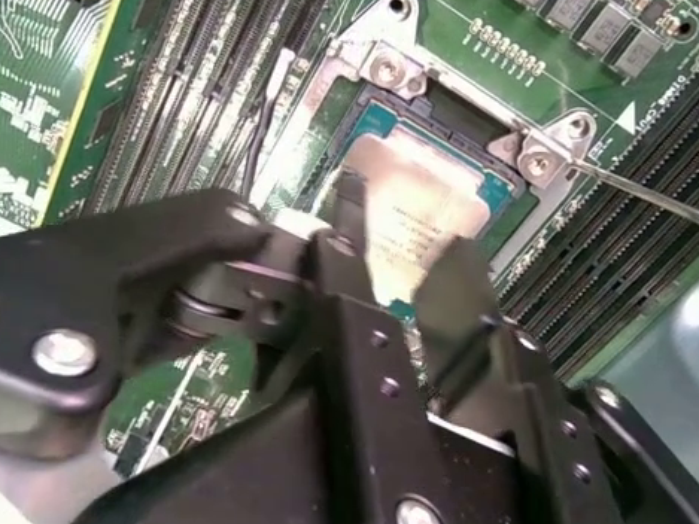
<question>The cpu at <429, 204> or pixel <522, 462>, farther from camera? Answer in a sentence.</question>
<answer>The cpu at <429, 204> is further away.</answer>
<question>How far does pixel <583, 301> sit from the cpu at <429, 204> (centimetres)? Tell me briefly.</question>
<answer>approx 6.0cm</answer>
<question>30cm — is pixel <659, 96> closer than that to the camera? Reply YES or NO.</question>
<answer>YES</answer>
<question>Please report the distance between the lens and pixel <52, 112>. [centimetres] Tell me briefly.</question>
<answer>Close to 16.0cm.</answer>
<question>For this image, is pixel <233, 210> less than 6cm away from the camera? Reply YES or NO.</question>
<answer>NO</answer>
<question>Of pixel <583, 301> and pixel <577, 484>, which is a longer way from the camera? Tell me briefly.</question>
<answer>Pixel <583, 301>, by depth.</answer>
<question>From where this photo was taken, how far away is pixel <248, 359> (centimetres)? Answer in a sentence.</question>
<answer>It's 20.0cm away.</answer>
